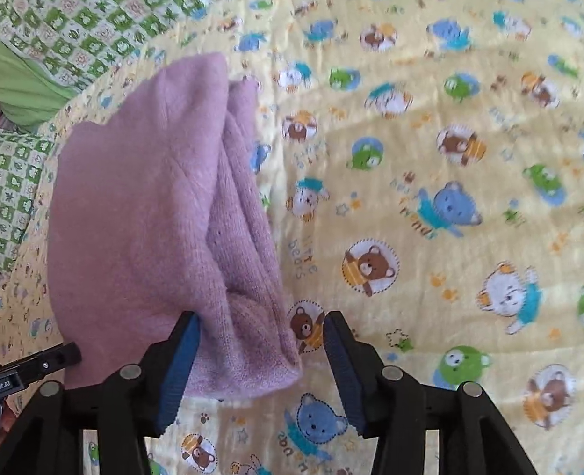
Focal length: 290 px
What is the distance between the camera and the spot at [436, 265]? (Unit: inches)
5.3 in
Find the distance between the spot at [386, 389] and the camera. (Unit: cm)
7.2 cm
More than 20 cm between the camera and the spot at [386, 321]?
no
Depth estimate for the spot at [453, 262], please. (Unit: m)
0.130 m
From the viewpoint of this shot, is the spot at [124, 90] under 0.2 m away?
no
